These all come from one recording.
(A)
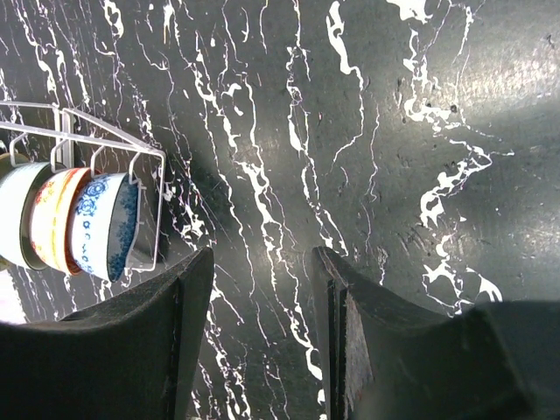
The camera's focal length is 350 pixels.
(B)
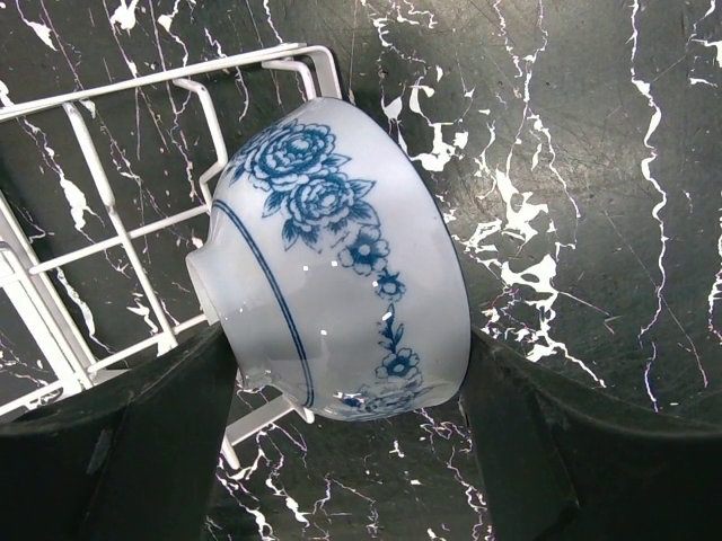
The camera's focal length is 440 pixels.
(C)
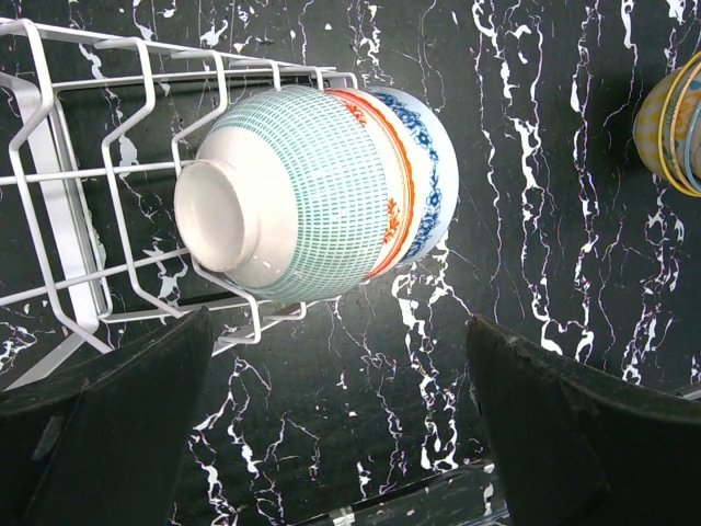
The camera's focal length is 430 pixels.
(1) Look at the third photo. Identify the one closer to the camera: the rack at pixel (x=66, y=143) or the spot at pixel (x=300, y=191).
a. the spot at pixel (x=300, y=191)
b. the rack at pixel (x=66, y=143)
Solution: a
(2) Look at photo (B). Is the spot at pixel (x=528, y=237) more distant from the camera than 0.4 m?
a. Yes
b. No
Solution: b
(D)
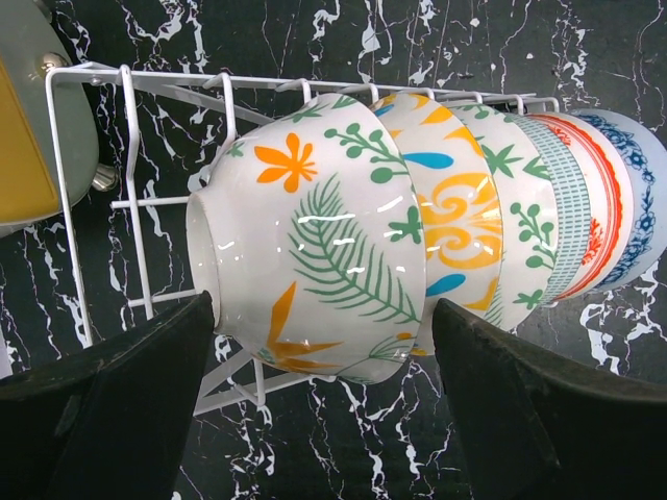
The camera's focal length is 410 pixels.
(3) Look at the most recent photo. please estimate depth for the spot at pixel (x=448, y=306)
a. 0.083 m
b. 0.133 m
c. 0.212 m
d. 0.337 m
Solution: b
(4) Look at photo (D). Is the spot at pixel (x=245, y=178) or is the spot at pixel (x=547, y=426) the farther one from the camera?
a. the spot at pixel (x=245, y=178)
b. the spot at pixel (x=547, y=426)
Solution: a
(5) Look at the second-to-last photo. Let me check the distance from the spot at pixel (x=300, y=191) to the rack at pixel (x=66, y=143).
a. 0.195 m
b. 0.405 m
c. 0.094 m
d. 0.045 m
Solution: a
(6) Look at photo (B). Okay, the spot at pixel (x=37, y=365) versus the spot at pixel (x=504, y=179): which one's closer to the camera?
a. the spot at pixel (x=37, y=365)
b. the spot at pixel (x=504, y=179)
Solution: b
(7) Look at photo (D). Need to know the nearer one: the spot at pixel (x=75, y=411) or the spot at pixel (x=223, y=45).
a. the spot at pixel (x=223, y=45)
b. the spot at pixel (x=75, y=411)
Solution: b
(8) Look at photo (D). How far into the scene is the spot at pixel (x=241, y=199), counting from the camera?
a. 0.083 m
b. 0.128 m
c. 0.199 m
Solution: b
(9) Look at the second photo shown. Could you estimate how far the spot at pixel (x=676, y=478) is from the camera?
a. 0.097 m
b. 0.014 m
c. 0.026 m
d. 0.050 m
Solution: d
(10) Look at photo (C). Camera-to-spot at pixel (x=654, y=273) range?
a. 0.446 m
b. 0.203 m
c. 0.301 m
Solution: a
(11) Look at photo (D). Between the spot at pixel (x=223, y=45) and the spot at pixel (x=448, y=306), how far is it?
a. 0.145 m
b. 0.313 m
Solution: b
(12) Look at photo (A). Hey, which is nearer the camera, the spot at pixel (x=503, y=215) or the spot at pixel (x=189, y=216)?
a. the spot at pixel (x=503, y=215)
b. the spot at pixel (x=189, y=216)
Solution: a
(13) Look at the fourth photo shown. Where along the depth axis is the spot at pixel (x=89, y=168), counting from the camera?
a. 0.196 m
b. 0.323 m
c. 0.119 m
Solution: b
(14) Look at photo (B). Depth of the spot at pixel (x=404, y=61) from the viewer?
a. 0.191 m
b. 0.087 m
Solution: a
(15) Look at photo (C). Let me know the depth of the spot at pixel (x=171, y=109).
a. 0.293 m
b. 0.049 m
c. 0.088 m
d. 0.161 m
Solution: a
